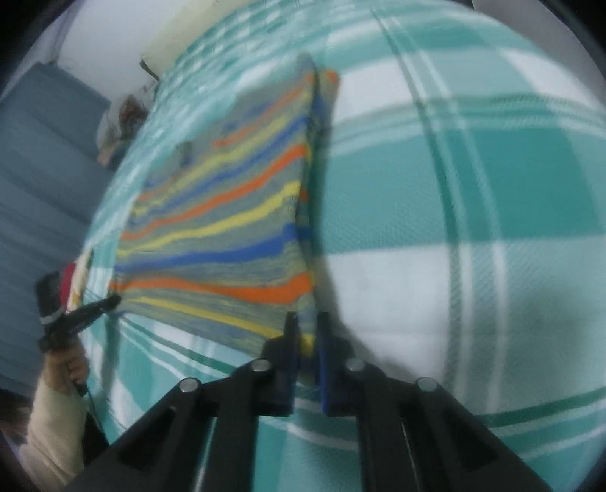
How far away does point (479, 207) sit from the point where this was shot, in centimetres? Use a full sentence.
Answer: Along the camera's viewing axis, point (479, 207) is 8.5 cm out.
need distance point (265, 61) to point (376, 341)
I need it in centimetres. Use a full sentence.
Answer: Point (376, 341) lies at a distance from point (265, 61) of about 44.8 cm.
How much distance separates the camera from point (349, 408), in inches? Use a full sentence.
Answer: Point (349, 408) has a depth from the camera of 2.5 in.
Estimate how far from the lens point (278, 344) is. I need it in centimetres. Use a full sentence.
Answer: Point (278, 344) is at a depth of 9.2 cm.
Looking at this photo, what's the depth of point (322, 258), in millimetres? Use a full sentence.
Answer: The camera is separated from point (322, 258) by 124 mm.
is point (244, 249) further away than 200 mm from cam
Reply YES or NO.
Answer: NO
